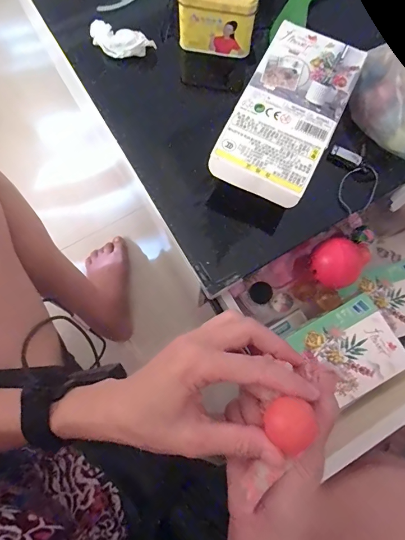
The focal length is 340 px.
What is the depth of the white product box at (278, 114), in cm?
35.9
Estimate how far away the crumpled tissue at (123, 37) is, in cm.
42.2
